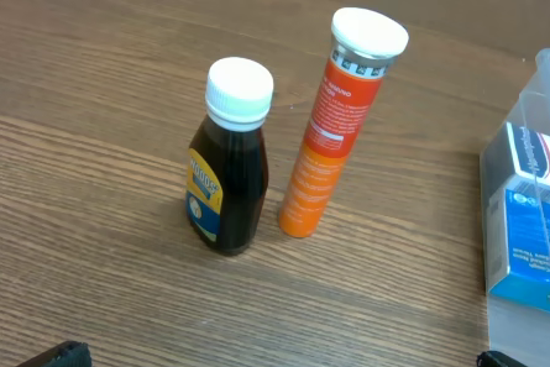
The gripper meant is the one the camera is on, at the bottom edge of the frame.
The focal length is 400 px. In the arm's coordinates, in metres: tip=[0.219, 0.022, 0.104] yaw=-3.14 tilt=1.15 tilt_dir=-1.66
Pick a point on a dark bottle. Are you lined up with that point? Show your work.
Dark bottle: pixel (228, 161)
Going straight down, the gripper lands: below the image
Error right in the image ≈ -0.018 m
Error up in the image ≈ 0.114 m
Image right, in the arm's axes = (cos(yaw), sin(yaw)) = (cos(-3.14), sin(-3.14)) = (-1.000, -0.002)
Image up, in the arm's axes = (-sin(yaw), cos(yaw)) = (0.002, -1.000)
Move = error right * image right + error up * image up = -0.018 * (-1.000, -0.002) + 0.114 * (0.002, -1.000) = (0.018, -0.114) m
New position = tip + move = (0.219, 0.022) + (0.018, -0.114) = (0.237, -0.092) m
Distance to move = sqrt(0.018^2 + (-0.114)^2) = 0.115 m
Lined up (within 0.02 m)? 0.115 >= 0.02, so no
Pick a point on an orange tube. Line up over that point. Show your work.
Orange tube: pixel (335, 124)
Going straight down, the gripper lands: below the image
Error right in the image ≈ 0.032 m
Error up in the image ≈ 0.130 m
Image right, in the arm's axes = (cos(yaw), sin(yaw)) = (cos(-3.14), sin(-3.14)) = (-1.000, -0.002)
Image up, in the arm's axes = (-sin(yaw), cos(yaw)) = (0.002, -1.000)
Move = error right * image right + error up * image up = 0.032 * (-1.000, -0.002) + 0.130 * (0.002, -1.000) = (-0.032, -0.130) m
New position = tip + move = (0.219, 0.022) + (-0.032, -0.130) = (0.187, -0.108) m
Distance to move = sqrt((-0.032)^2 + (-0.130)^2) = 0.134 m
Lined up before moving (within 0.02 m)? 0.134 >= 0.02, so no
